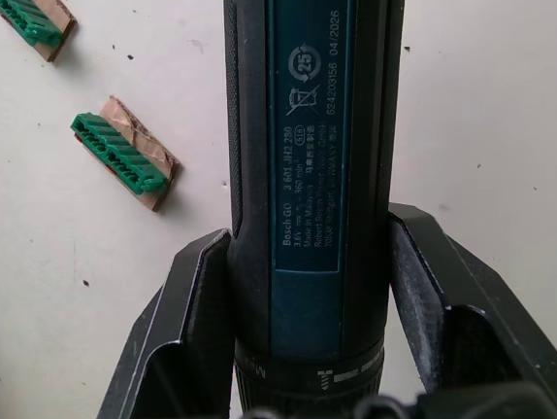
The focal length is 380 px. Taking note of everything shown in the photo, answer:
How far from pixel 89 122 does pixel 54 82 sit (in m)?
0.038

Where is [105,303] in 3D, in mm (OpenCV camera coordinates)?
(-85, 46, 186)

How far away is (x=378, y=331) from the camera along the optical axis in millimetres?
83

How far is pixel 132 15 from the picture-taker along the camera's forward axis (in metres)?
0.165

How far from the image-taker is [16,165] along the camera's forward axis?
191 millimetres

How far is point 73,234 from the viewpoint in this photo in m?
0.185

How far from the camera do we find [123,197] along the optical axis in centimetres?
17.6

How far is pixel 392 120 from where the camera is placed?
0.233ft

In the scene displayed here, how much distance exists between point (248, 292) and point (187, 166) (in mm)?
101

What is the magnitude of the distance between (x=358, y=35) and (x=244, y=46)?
0.020 metres

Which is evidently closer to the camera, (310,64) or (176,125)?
(310,64)

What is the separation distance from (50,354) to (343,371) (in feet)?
0.616

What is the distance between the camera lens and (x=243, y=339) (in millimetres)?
83

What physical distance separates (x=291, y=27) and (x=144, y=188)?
0.389 ft

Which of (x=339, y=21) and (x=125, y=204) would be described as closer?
(x=339, y=21)

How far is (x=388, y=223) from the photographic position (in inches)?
3.11

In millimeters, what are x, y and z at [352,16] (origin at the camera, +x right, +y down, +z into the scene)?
(12, -32, 62)

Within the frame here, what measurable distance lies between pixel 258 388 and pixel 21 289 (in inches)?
7.04

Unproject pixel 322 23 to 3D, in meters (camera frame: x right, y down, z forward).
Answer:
(0.007, -0.030, 0.062)

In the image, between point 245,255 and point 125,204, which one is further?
point 125,204

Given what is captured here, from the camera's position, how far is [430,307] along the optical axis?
63 millimetres
